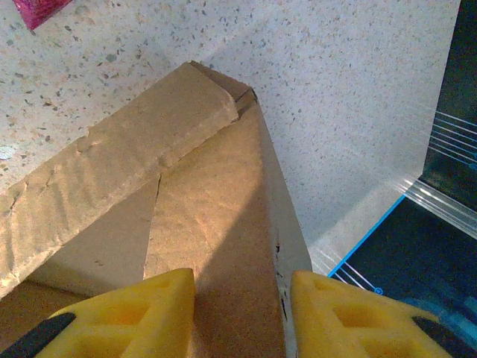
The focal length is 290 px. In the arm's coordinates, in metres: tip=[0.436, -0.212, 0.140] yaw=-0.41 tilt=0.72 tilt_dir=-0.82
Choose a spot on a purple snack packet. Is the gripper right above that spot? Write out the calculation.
Purple snack packet: at (33, 13)
Where the gripper would land: (203, 239)
Error right in the image ≈ -0.014 m
Error up in the image ≈ 0.062 m
Image right, in the arm's axes = (cos(yaw), sin(yaw)) = (cos(-0.41), sin(-0.41)) = (0.917, -0.399)
Image up, in the arm's axes = (-sin(yaw), cos(yaw)) = (0.399, 0.917)
Move = error right × image right + error up × image up = -0.014 × (0.917, -0.399) + 0.062 × (0.399, 0.917) = (0.012, 0.062) m
Target = tip + move = (0.436, -0.212) + (0.012, 0.062) = (0.448, -0.150) m
Length of the move = √(0.012² + 0.062²) = 0.063 m
Lined up (within 0.02 m)? 0.063 ≥ 0.02, so no
